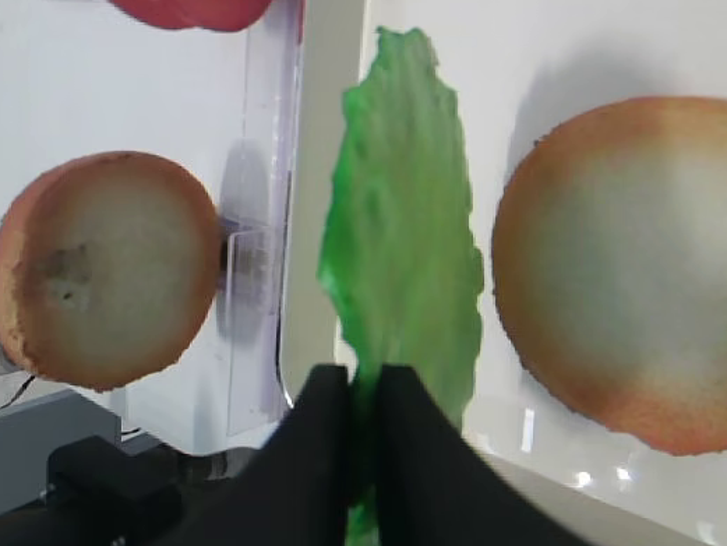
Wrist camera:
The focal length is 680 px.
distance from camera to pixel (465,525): 7.0cm
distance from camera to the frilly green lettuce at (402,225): 13.0cm
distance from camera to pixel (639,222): 18.5cm
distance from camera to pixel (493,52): 22.4cm
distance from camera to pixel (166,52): 31.7cm
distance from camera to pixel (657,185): 18.1cm
